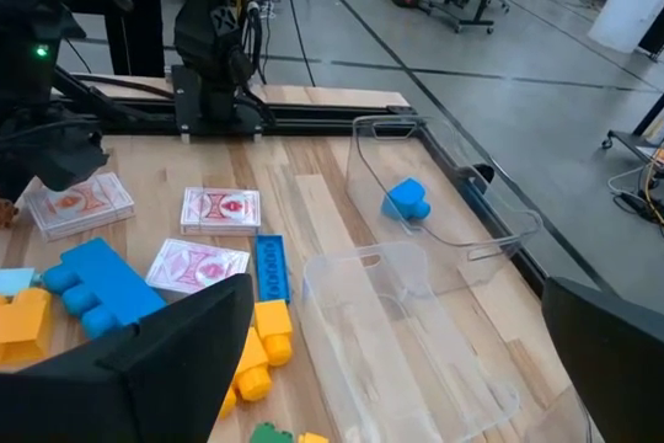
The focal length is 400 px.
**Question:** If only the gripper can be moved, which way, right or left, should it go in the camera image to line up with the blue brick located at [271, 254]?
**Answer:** Left.

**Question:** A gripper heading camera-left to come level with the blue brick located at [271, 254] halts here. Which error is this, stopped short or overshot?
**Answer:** Stopped short.

